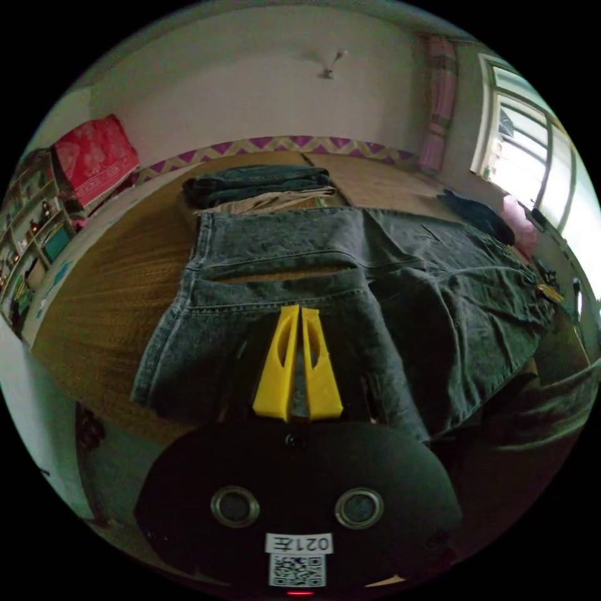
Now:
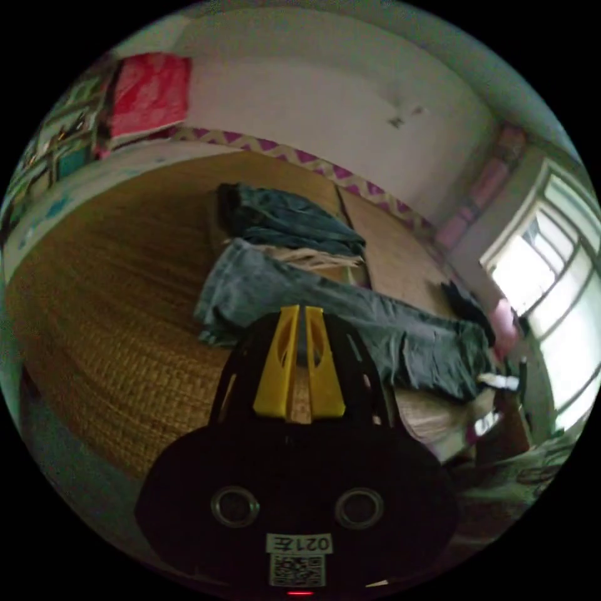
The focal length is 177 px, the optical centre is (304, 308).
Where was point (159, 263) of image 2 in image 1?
[148, 254]
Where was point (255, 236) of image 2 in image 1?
[217, 199]
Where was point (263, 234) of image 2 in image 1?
[223, 196]
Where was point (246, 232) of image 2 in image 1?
[208, 199]
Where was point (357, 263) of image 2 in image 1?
[328, 192]
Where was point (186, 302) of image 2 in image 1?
[171, 266]
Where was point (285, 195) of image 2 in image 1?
[241, 168]
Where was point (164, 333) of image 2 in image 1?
[155, 292]
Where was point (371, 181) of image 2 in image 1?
[332, 135]
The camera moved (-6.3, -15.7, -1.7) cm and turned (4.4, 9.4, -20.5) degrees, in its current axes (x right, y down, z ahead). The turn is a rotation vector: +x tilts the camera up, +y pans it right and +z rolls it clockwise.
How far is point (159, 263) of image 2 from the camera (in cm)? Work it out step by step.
In image 1: (148, 254)
Lens distortion: too large to triangulate
Depth by eye ≈ 30.6 cm
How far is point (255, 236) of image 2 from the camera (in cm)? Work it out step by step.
In image 1: (217, 199)
Lens distortion: too large to triangulate
Depth by eye ≈ 37.8 cm
